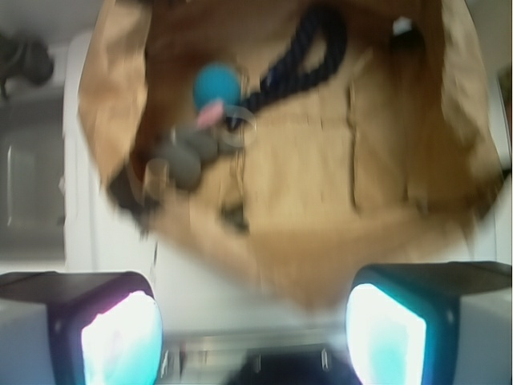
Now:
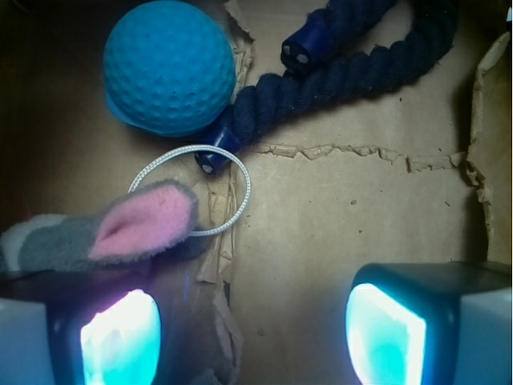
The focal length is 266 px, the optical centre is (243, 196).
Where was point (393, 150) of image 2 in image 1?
[314, 117]
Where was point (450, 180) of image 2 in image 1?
[343, 128]
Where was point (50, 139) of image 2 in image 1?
[166, 122]
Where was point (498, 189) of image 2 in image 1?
[370, 131]
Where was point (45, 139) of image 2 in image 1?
[164, 123]
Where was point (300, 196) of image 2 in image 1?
[272, 140]
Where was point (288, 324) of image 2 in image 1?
[268, 192]
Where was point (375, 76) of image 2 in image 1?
[300, 86]
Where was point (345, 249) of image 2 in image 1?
[292, 161]
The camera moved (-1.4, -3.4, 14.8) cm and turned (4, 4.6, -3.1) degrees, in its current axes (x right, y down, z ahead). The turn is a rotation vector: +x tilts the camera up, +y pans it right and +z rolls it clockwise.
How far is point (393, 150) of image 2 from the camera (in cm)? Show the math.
Same point in image 1: (314, 117)
Lens distortion: small
Corrected for the turn = (314, 117) rotated by (-4, -4.6, 3.1) degrees = (294, 141)
Disparity in x = 294 − 393 = -99 px
Pixels from centre = 294 − 243 = 51 px
Depth = (focal length × move right − pixels from centre × move ahead) / disparity = (266 × (-1.4) − 51 × 14.8) / (-99) = (-372.4 − 754.8) / (-99) = -1127.2 / (-99) = 11.4 cm
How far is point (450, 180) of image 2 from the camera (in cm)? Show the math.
Same point in image 1: (343, 128)
Lens distortion: too large to triangulate
Depth ≈ 11.0 cm
